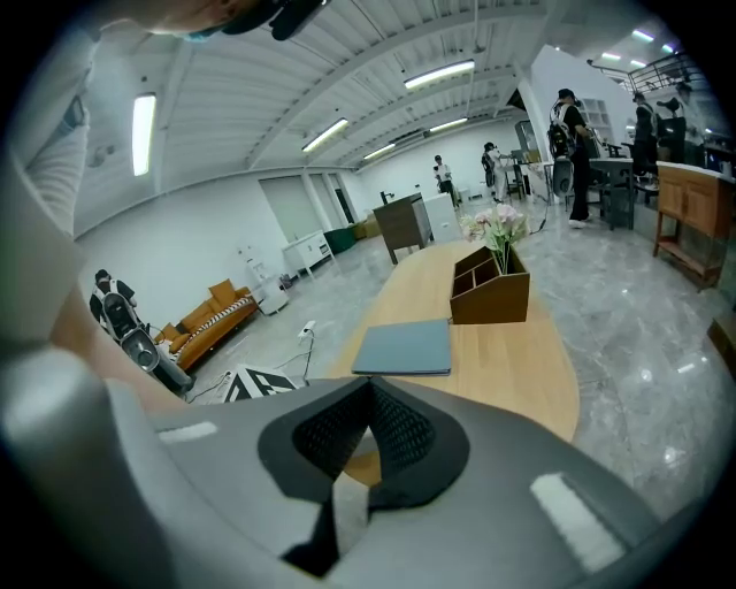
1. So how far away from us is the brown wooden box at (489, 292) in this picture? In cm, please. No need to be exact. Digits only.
30
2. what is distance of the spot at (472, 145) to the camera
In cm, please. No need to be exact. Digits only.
343
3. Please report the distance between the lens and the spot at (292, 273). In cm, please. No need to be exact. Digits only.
371
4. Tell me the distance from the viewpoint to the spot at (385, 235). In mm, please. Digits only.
1996
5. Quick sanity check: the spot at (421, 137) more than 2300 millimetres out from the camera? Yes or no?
yes
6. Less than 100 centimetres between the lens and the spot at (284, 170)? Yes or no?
no
